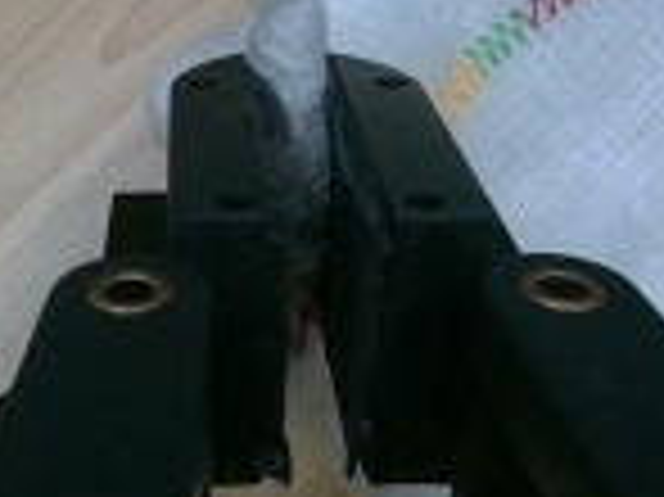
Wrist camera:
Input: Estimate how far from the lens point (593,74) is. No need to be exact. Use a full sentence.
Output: Point (593,74) appears at a camera distance of 119 millimeters.
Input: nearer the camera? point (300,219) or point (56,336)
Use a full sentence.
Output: Comparing point (300,219) with point (56,336), the nearer to the camera is point (56,336).
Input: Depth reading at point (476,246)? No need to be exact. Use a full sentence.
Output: The depth of point (476,246) is 79 millimeters.
